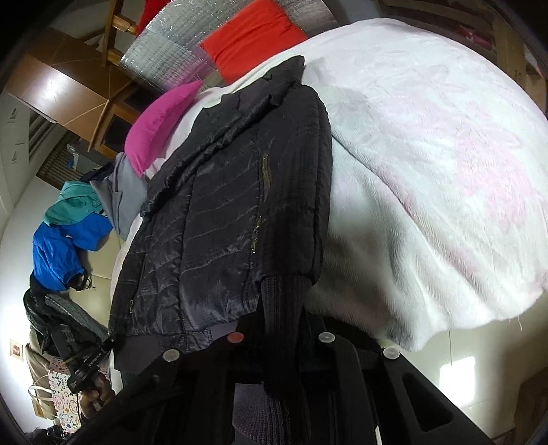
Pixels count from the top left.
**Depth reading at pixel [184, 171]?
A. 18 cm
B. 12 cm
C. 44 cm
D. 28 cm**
C

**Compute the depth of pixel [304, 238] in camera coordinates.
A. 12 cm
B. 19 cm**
A

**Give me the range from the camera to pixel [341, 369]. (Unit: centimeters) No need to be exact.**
6 cm.

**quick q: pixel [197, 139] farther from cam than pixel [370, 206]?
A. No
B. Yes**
B

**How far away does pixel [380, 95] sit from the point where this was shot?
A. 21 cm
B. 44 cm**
A

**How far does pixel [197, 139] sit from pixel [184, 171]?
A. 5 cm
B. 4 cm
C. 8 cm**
C

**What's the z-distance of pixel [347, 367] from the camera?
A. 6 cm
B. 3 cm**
A

